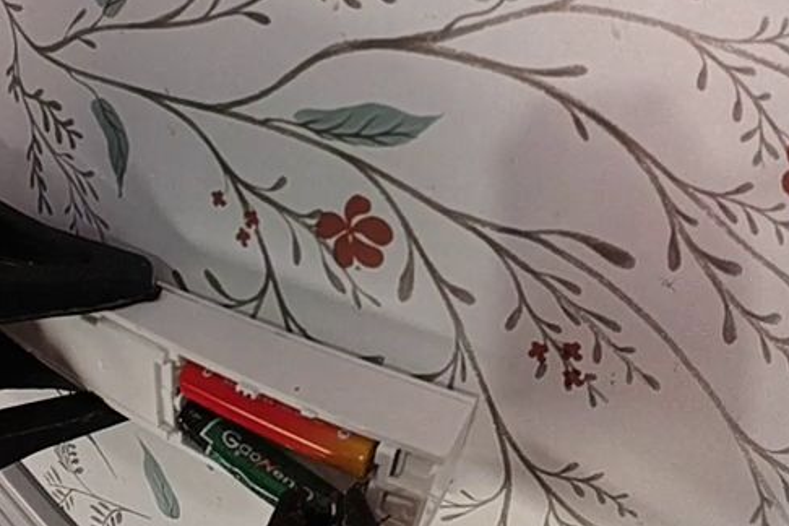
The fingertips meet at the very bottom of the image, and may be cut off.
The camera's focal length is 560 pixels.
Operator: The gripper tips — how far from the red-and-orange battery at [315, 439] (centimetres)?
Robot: Distance is 1.3 centimetres.
